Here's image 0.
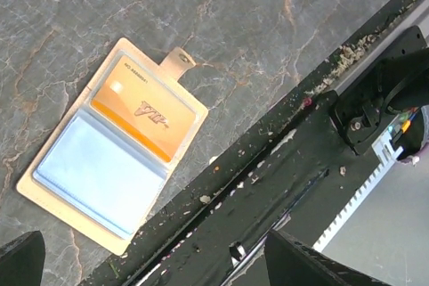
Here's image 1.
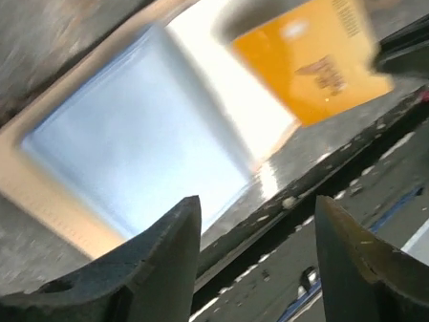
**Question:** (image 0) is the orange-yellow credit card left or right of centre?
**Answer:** left

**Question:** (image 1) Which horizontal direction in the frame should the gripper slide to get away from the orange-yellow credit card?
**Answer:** left

